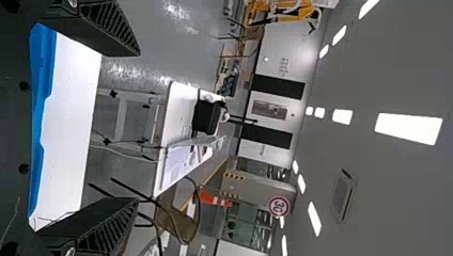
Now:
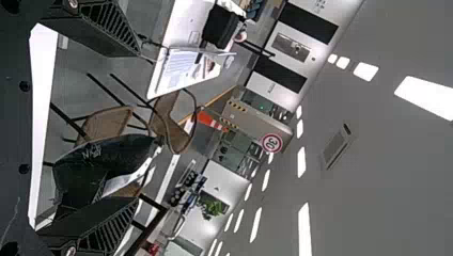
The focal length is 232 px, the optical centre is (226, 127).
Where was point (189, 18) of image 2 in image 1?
[179, 118]
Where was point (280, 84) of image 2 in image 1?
[269, 145]
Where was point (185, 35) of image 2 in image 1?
[178, 132]
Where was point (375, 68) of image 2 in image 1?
[350, 112]
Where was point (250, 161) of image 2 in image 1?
[262, 231]
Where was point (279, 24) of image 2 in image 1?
[253, 92]
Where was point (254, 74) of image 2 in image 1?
[243, 141]
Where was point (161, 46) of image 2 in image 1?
[160, 147]
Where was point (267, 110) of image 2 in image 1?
[264, 172]
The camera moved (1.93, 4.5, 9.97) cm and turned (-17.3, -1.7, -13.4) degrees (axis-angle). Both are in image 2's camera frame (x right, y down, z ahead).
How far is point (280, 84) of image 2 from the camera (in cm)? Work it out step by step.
Match in image 1: (269, 145)
Lens distortion: small
With the camera's turn undone = (269, 145) rotated by (17.3, 1.7, 13.4) degrees = (280, 85)
Parallax in y = 85 − 84 = 1 px, too small to triangulate
Depth ≈ 989.9 cm
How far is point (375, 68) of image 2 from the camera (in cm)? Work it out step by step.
Match in image 1: (350, 112)
Lens distortion: small
With the camera's turn undone = (350, 112) rotated by (17.3, 1.7, 13.4) degrees = (374, 71)
Parallax in y = 71 − 68 = 3 px, too small to triangulate
Depth ≈ 415.5 cm
